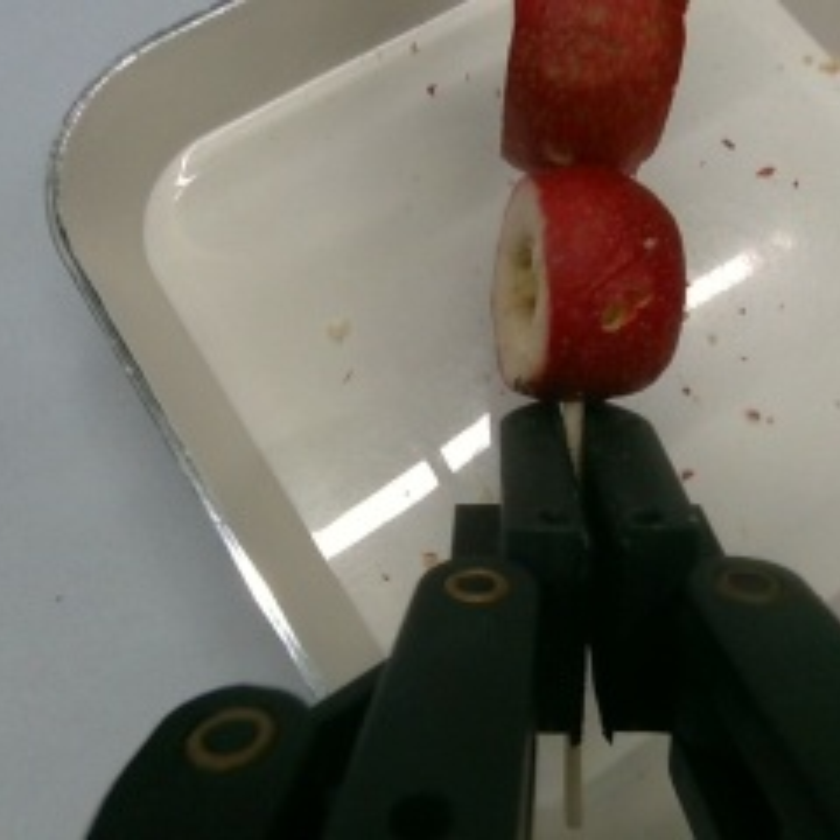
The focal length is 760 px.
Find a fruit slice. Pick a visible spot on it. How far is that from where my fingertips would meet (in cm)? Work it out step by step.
Where the fingertips would meet: pixel (555, 470), depth ≈ 11.4 cm
Fruit slice: pixel (589, 257), depth ≈ 8.2 cm
Forward = object depth − fingertip depth = 8.2 − 11.4 = -3.2 cm
Right of the fingertips ≈ 0.1 cm
Down from the fingertips ≈ -2.5 cm
Total distance = √(forward² + right² + down²) = √((-3.2)² + 0.1² + (-2.5)²) = 4.1 cm
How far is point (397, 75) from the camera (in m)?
0.145
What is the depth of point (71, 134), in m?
0.121
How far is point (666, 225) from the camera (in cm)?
8.6
